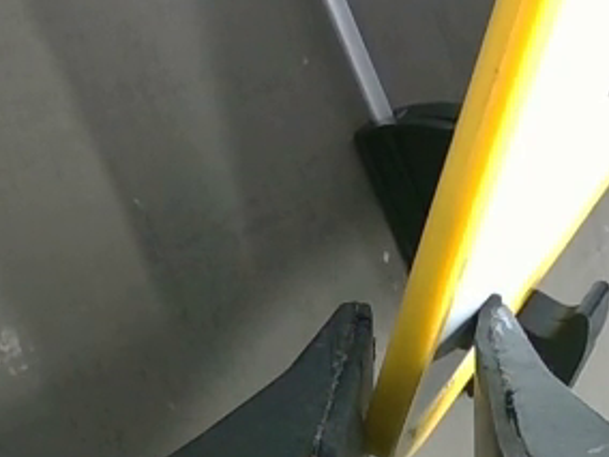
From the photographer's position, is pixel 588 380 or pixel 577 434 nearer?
pixel 577 434

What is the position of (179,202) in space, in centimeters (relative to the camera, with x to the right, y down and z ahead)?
(-2.1, -0.4, 14.6)

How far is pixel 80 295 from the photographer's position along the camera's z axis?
0.130 meters

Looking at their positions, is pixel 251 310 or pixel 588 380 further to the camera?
pixel 588 380

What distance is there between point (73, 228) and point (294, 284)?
0.156 ft

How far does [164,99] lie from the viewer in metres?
0.146

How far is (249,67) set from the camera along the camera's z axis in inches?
6.35

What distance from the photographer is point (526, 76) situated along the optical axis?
9.3 centimetres

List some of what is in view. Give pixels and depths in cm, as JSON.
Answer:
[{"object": "whiteboard", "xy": [545, 1], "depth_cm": 8.8}]

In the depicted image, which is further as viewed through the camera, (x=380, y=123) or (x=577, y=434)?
(x=380, y=123)

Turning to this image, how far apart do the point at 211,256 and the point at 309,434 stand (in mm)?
65

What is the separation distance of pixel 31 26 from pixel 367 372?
0.235 feet

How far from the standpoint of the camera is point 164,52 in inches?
5.79

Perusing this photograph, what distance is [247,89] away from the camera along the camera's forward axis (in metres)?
0.160

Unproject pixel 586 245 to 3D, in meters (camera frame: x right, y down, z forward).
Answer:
(0.091, 0.006, 0.261)

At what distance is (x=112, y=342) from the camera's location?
0.133 m

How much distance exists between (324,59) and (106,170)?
61mm

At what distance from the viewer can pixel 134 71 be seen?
142mm
